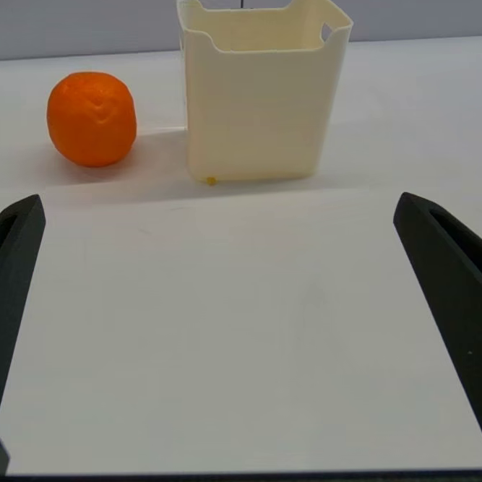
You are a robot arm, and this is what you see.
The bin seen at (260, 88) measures 10.9 cm across.
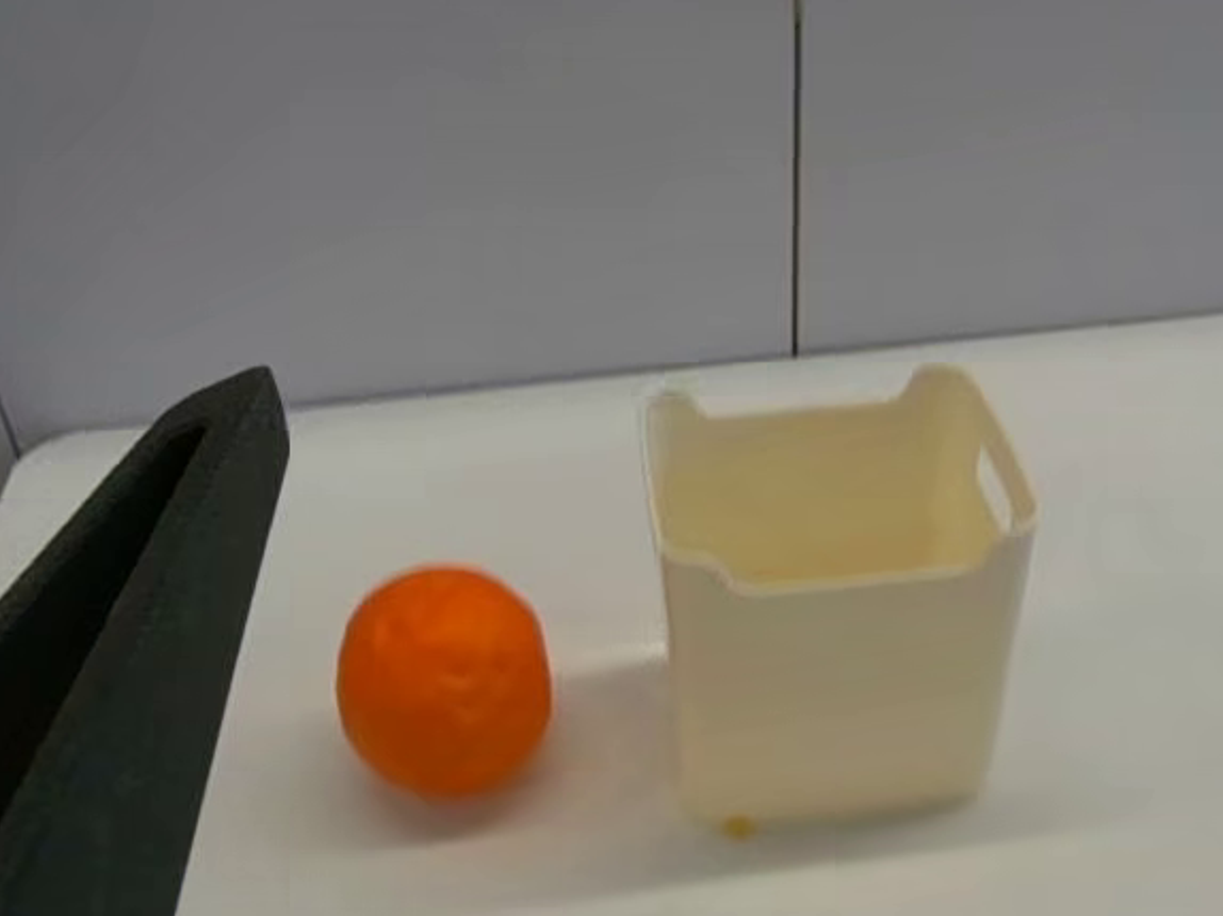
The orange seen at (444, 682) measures 7.1 cm across.
